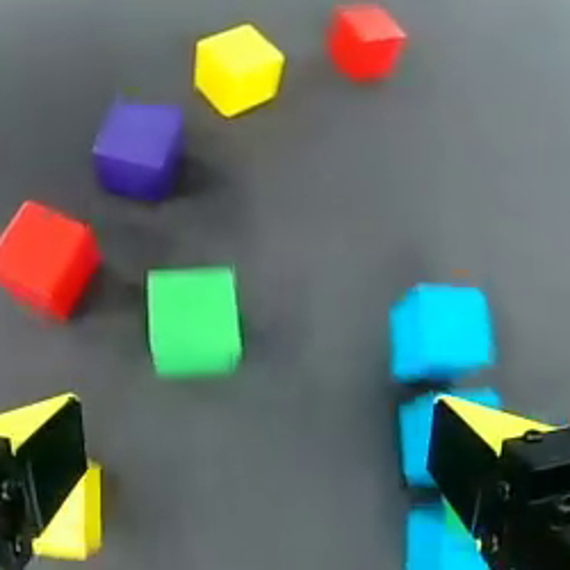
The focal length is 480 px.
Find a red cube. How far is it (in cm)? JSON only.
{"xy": [363, 44], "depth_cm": 24.6}
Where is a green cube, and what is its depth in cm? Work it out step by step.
Position in the image: (192, 302)
Opposite edges: (149, 321), (238, 321)
Apparent size = 238 - 149 = 89 px
True size ≈ 3.0 cm
Distance from the camera = focal length × true size / apparent size = 480 × 3.0 / 89 = 16.2 cm
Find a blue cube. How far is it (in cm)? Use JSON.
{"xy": [438, 320], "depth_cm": 17.3}
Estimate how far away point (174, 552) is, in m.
0.14
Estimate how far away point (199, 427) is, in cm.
16.8
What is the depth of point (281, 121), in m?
0.24
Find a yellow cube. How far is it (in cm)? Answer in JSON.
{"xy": [238, 67], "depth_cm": 21.6}
